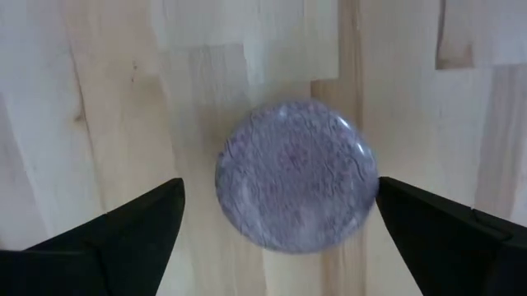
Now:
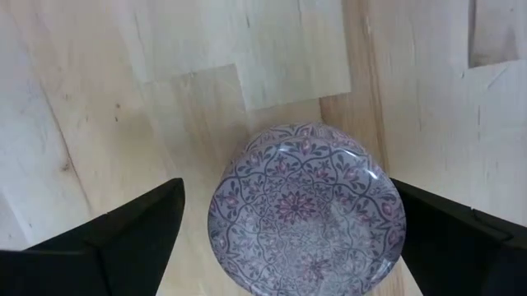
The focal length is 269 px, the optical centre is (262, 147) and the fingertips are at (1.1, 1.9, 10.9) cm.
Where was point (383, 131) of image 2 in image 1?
[362, 116]
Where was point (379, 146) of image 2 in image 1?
[358, 128]
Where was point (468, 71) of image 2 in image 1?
[435, 72]
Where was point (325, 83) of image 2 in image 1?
[317, 68]
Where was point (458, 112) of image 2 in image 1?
[424, 107]
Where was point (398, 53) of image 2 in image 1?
[379, 51]
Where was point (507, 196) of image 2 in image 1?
[459, 186]
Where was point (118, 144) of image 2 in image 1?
[131, 103]
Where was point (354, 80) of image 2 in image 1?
[342, 69]
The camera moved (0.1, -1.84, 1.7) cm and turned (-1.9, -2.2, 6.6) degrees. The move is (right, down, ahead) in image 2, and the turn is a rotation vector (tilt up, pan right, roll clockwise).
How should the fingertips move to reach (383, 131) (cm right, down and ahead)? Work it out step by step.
In image 1: (362, 116)
Lens distortion: small
With the camera's turn undone = (362, 116) rotated by (1.9, 2.2, -6.6) degrees = (370, 94)
Disparity in y = 94 - 131 = -37 px
Pixels from centre = 94 - 147 = -53 px
Depth = (focal length × move down - pixels from centre × move ahead) / disparity = (269 × (-1.84) - (-53) × 1.7) / (-37) = (-494.96 - (-90.1)) / (-37) = -404.86 / (-37) = 10.9 cm
Right of the camera = (x - centre x) × depth / focal length = (383 - 262) × 10.9 / 269 = 4.9 cm
Down from the camera = (y - centre y) × depth / focal length = (131 - 147) × 10.9 / 269 = -0.6 cm
From the fingertips = (right, down, depth) - fingertips = (4.9, -0.6, 10.9) - (1.1, 1.9, 10.9) = (3.8, -2.5, 0.0) cm
Between the fingers? no
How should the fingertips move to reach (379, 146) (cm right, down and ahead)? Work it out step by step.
In image 1: (358, 128)
Lens distortion: small
With the camera's turn undone = (358, 128) rotated by (1.9, 2.2, -6.6) degrees = (367, 107)
Disparity in y = 107 - 146 = -39 px
Pixels from centre = 107 - 147 = -40 px
Depth = (focal length × move down - pixels from centre × move ahead) / disparity = (269 × (-1.84) - (-40) × 1.7) / (-39) = (-494.96 - (-68)) / (-39) = -426.96 / (-39) = 10.9 cm
Right of the camera = (x - centre x) × depth / focal length = (379 - 262) × 10.9 / 269 = 4.7 cm
Down from the camera = (y - centre y) × depth / focal length = (146 - 147) × 10.9 / 269 = 0.0 cm
From the fingertips = (right, down, depth) - fingertips = (4.7, 0.0, 10.9) - (1.1, 1.9, 10.9) = (3.6, -1.9, 0.0) cm
Between the fingers? maybe
